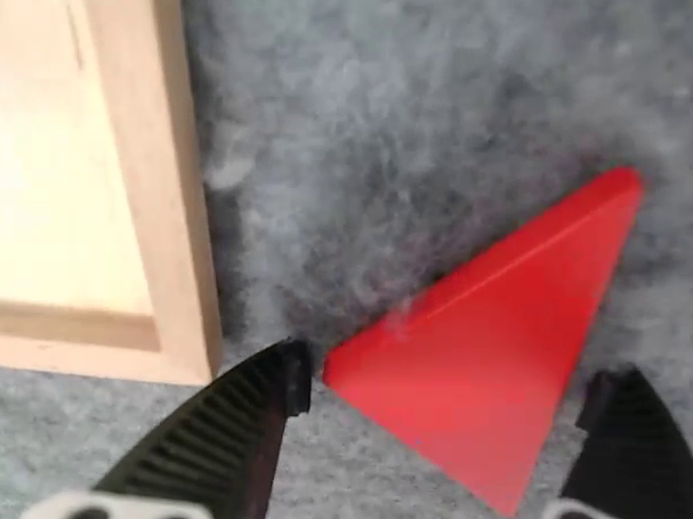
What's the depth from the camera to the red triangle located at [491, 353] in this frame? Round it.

4 inches.

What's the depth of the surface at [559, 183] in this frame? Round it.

4 inches.

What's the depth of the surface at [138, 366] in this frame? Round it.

5 inches.

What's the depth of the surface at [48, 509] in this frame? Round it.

3 inches.

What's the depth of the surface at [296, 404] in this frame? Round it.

5 inches.

